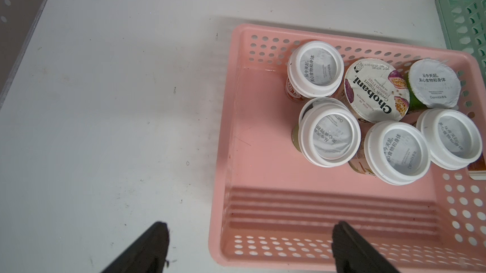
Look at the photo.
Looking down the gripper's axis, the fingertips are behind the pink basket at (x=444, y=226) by 11 centimeters.
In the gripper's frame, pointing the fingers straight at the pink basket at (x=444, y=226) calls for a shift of 28 centimeters to the right and 16 centimeters down.
